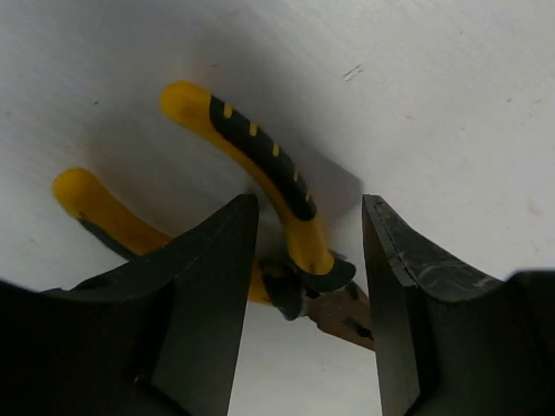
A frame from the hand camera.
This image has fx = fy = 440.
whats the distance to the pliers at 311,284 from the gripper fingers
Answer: about 3.2 cm
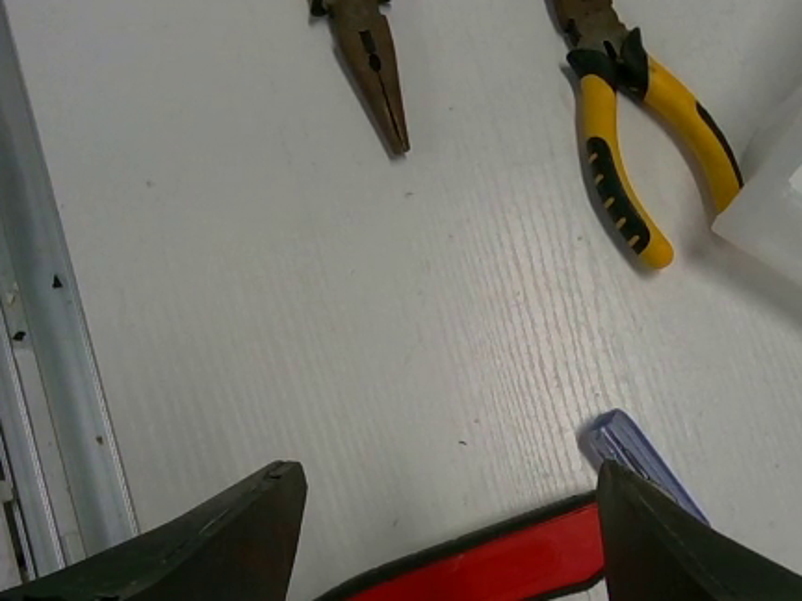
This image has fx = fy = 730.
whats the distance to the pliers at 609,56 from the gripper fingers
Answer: about 22.7 cm
